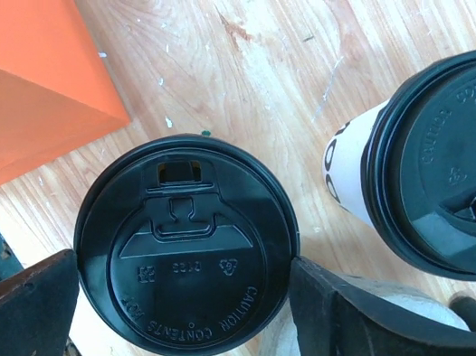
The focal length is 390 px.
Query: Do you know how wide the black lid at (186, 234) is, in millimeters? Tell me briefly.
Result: In reality, the black lid at (186, 234) is 80 mm wide.
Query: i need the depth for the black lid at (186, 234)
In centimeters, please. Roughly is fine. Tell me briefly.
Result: From where the picture was taken, the black lid at (186, 234) is about 14 cm away.
